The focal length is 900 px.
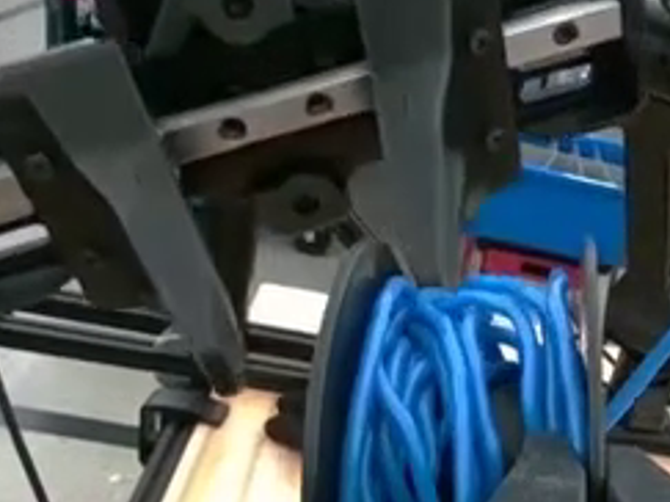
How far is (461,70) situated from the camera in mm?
192

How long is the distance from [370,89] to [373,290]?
90 millimetres

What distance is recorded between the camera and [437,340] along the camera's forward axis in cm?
11.7

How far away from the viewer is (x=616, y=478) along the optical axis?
3.35 inches

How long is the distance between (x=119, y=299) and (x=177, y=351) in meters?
0.540

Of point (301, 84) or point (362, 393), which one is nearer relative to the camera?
point (362, 393)

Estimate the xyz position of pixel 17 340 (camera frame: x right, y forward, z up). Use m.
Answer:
(-0.248, 0.769, -0.074)

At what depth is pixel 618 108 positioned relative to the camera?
22.6cm

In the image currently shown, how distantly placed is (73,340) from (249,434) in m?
0.171

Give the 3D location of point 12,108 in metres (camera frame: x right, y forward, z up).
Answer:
(-0.066, 0.206, 0.029)

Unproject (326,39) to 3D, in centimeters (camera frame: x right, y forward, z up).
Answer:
(-0.1, 20.8, 4.7)

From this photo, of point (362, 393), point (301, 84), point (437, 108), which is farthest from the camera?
point (301, 84)

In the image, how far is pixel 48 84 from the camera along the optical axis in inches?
7.83

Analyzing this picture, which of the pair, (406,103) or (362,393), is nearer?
(362,393)

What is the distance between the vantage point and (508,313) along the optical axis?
0.389ft

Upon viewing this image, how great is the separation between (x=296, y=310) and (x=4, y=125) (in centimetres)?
66.8

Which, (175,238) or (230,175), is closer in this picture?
(175,238)

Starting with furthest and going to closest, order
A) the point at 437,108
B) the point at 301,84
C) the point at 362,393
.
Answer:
the point at 301,84
the point at 437,108
the point at 362,393

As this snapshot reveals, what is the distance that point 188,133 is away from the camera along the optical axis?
20.5 centimetres

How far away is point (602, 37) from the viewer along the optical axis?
0.708 feet

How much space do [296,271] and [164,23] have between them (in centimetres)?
235.8

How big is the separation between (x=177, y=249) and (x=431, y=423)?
92mm

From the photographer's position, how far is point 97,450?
71.53 inches
